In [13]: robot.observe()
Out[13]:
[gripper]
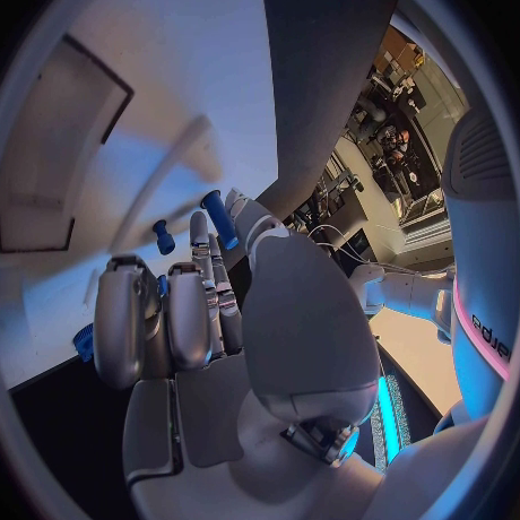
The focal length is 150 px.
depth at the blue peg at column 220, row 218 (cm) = 12.5
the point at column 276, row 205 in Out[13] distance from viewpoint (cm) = 35.2
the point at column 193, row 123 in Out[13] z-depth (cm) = 6.9
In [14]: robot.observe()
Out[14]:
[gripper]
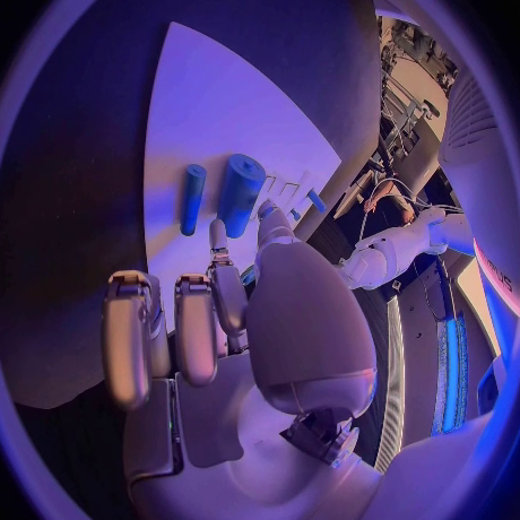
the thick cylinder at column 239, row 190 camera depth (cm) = 11.4
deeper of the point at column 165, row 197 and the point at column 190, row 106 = point at column 165, row 197
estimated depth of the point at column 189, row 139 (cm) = 8.3
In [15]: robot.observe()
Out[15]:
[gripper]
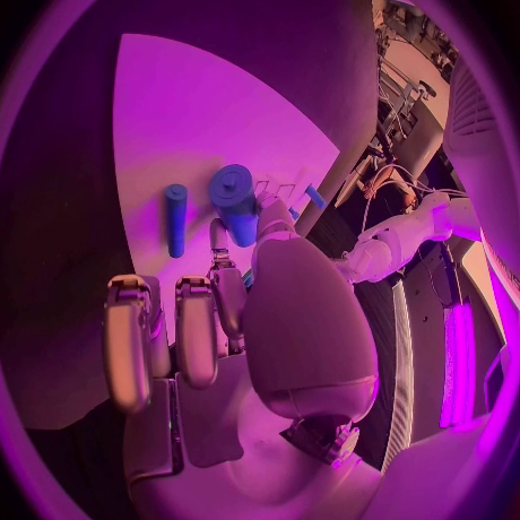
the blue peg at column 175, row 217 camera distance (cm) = 8.9
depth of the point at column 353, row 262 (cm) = 34.3
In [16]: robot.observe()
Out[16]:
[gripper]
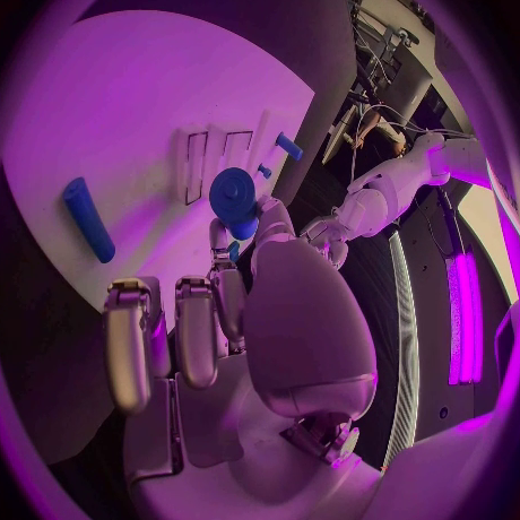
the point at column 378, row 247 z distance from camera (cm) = 186.1
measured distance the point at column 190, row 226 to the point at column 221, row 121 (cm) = 10.5
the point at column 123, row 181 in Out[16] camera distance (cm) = 7.0
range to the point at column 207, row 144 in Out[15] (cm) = 8.8
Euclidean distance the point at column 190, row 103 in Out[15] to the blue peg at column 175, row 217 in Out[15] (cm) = 5.7
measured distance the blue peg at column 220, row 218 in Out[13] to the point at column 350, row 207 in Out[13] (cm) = 148.7
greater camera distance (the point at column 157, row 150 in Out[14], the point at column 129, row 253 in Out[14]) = point at column 129, row 253 in Out[14]
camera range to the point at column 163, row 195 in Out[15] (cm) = 8.6
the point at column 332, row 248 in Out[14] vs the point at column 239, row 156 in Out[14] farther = point at column 332, row 248 in Out[14]
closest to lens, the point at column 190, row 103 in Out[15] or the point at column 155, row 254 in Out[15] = point at column 190, row 103 in Out[15]
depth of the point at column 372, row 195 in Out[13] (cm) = 239.4
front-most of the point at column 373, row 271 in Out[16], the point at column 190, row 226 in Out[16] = point at column 190, row 226 in Out[16]
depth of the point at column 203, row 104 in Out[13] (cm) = 6.4
